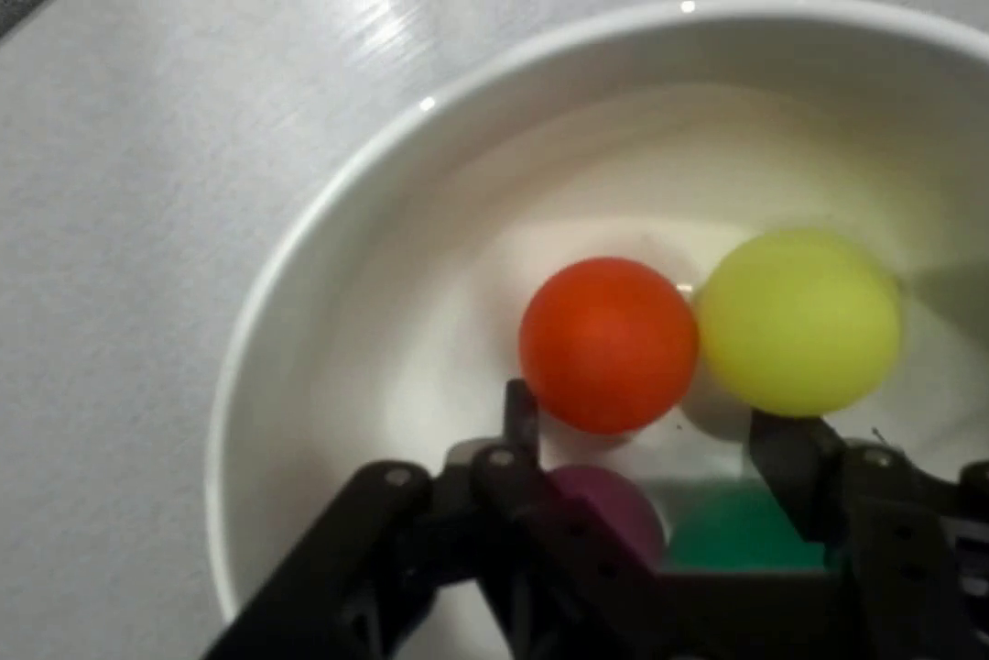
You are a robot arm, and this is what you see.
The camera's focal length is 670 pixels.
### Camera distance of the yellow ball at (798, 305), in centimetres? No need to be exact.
14 cm

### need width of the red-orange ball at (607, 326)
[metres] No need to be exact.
0.04 m

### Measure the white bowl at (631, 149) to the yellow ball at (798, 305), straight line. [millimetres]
53 mm

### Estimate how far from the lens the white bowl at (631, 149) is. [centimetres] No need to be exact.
16 cm

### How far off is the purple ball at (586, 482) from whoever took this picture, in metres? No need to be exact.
0.16 m

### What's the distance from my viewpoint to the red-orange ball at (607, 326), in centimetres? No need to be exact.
14 cm

